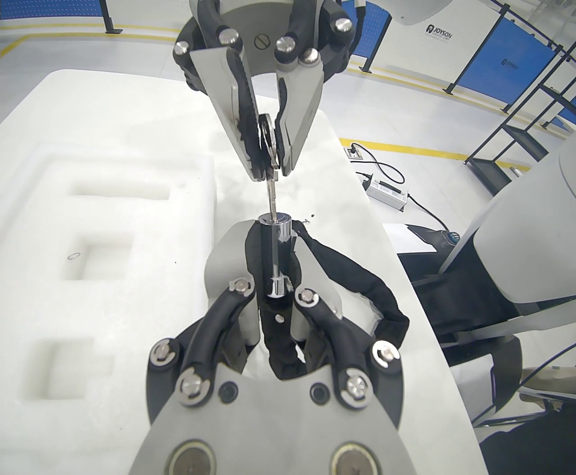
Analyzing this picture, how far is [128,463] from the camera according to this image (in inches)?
4.57

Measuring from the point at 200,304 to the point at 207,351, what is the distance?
0.403ft

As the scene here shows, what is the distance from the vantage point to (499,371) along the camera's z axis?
484mm

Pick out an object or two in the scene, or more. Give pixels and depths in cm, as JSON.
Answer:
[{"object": "lock cylinder", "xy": [274, 265], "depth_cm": 11.7}]

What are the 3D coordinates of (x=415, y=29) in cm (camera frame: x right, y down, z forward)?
(173.0, -261.8, 241.7)

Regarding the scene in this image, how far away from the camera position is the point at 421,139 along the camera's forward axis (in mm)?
1983

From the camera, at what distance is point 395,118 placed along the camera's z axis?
6.928 feet

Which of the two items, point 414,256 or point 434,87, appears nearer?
point 414,256

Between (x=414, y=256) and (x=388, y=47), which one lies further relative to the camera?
(x=388, y=47)

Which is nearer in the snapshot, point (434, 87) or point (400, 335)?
point (400, 335)

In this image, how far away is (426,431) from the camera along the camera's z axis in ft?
0.65

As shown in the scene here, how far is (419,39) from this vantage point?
2.51 meters

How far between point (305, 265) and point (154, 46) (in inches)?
112.83

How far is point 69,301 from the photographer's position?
0.16 meters

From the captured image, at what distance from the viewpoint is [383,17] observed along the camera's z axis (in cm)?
224.9

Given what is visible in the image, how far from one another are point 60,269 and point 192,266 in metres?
0.11

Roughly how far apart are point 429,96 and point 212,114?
12.113ft

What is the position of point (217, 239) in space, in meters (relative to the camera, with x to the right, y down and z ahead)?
(-0.072, -0.002, 0.266)
